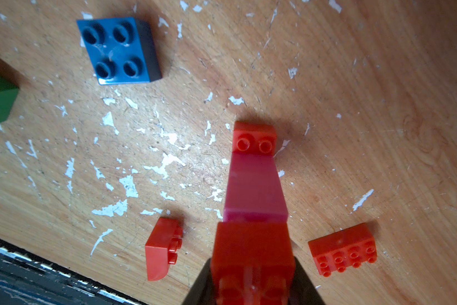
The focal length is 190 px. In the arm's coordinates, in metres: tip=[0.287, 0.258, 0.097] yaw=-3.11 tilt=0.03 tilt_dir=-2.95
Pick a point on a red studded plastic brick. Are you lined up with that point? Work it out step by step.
Red studded plastic brick: at (347, 247)
Spot straight below the gripper: (250, 176)
Gap right in the picture ≈ 0.099 m
Gap up in the picture ≈ -0.071 m
Picture right, in the arm's axes = (cos(yaw), sin(yaw)) = (cos(-3.11), sin(-3.11)) = (-1.000, -0.032)
Picture up, in the arm's axes = (-sin(yaw), cos(yaw)) = (0.032, -1.000)
Move = gap right · picture right + gap up · picture up = 0.099 · (-1.000, -0.032) + (-0.071) · (0.032, -1.000) = (-0.101, 0.068) m
Target = tip + move = (0.287, 0.258) + (-0.101, 0.068) = (0.186, 0.326) m
Length of the move = √((-0.101)² + 0.068²) = 0.122 m
Lined up (within 0.02 m)? 0.122 ≥ 0.02, so no
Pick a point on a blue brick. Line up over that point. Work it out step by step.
Blue brick: at (117, 39)
Spot straight below the gripper: (250, 176)
Gap right in the picture ≈ -0.075 m
Gap up in the picture ≈ 0.098 m
Picture right, in the arm's axes = (cos(yaw), sin(yaw)) = (cos(-3.11), sin(-3.11)) = (-1.000, -0.032)
Picture up, in the arm's axes = (-sin(yaw), cos(yaw)) = (0.032, -1.000)
Move = gap right · picture right + gap up · picture up = -0.075 · (-1.000, -0.032) + 0.098 · (0.032, -1.000) = (0.078, -0.096) m
Target = tip + move = (0.287, 0.258) + (0.078, -0.096) = (0.365, 0.162) m
Length of the move = √(0.078² + (-0.096)²) = 0.124 m
Lined up already (within 0.02 m)? 0.124 ≥ 0.02, so no
